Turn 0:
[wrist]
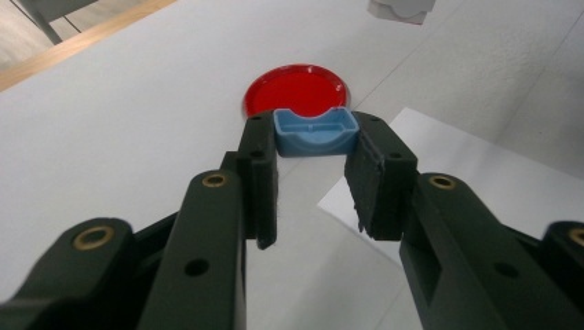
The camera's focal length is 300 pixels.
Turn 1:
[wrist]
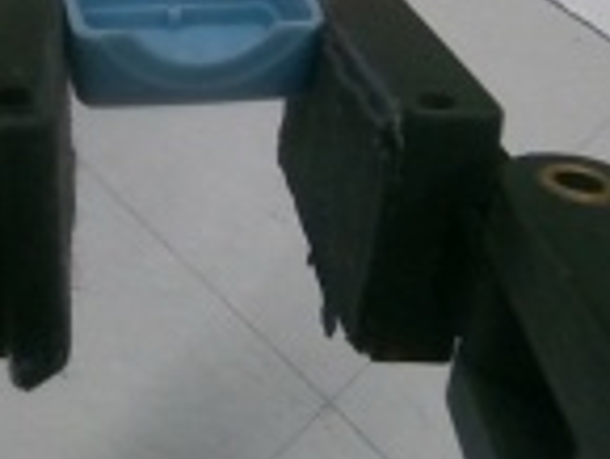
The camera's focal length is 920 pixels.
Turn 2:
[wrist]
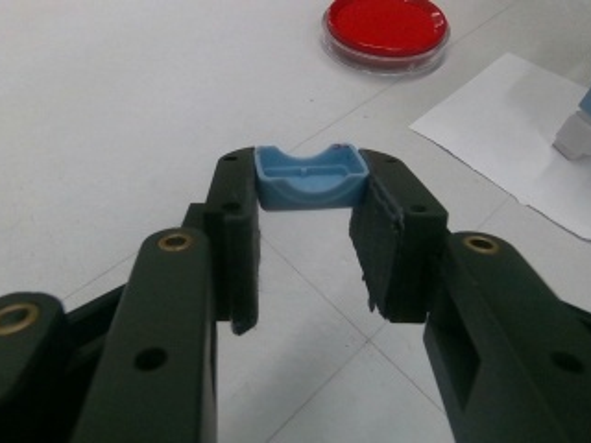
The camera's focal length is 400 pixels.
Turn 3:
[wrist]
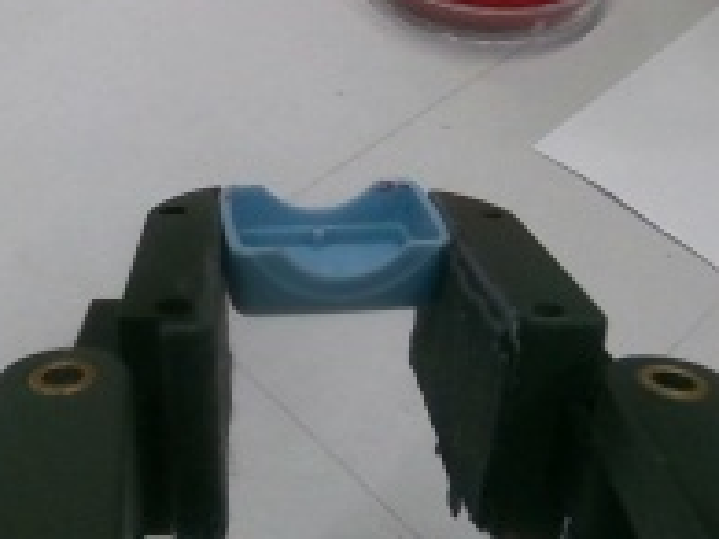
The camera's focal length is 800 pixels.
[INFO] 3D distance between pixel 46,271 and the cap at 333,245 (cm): 12.5
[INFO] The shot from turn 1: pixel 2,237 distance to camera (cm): 7.3
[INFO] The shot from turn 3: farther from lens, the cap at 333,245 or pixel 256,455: pixel 256,455
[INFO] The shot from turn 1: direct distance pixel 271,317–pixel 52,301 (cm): 8.9
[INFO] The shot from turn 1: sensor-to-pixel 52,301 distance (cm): 7.7
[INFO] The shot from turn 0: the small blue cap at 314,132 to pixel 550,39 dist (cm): 28.7
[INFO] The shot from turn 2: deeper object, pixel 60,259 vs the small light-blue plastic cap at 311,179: pixel 60,259
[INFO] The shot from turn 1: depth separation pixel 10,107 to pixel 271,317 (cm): 9.4
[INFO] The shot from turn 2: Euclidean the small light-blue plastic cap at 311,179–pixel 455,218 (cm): 12.4
